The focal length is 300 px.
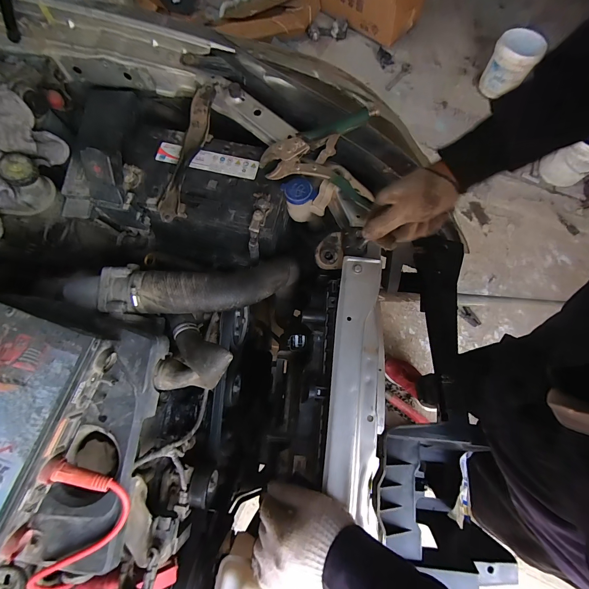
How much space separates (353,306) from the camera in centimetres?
47.2

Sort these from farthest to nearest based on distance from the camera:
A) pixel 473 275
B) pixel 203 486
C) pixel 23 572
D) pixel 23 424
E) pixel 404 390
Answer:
pixel 473 275 → pixel 404 390 → pixel 203 486 → pixel 23 572 → pixel 23 424

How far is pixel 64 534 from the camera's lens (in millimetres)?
393

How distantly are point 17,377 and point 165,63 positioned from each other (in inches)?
22.60

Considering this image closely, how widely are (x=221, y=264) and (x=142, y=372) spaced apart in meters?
0.349

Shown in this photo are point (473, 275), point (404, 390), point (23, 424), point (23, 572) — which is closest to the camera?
point (23, 424)

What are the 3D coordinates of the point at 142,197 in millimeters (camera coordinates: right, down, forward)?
(-269, -172, 531)

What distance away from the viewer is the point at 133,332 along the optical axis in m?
0.460

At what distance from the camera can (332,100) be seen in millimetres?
546

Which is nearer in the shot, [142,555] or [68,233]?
[142,555]

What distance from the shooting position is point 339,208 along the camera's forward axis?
53.5 cm

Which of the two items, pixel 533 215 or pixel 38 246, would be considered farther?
pixel 533 215

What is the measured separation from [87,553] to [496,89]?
2.591 metres

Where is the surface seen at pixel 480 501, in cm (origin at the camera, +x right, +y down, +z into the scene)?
(34.7, 38.6, 56.0)

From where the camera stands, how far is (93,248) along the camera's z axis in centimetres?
70.3

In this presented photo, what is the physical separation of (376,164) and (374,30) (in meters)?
1.947

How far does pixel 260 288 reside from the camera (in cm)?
54.7

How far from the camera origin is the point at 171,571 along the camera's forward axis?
477mm

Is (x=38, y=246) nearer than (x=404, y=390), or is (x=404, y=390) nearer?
(x=38, y=246)

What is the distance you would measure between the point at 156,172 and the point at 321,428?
537 millimetres

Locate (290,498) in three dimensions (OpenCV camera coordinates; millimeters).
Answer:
(-5, 270, 396)

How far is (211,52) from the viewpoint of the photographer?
0.563 m

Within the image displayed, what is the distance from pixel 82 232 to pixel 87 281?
26.8cm
